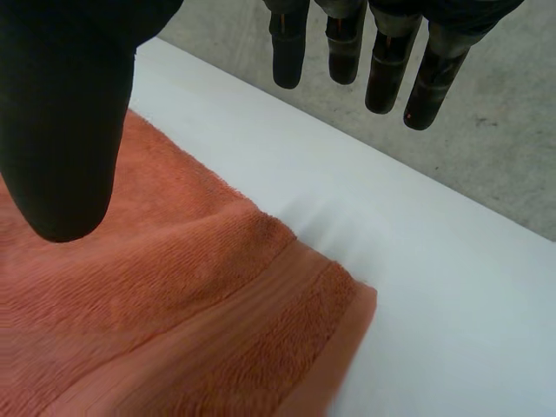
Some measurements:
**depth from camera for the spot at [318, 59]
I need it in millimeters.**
560 mm

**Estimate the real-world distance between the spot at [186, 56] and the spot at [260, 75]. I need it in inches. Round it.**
6 in

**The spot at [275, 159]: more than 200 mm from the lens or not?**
yep

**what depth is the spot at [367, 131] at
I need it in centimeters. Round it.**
57 cm

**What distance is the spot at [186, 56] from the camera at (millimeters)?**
641 mm

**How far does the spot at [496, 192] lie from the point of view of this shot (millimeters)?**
514 mm

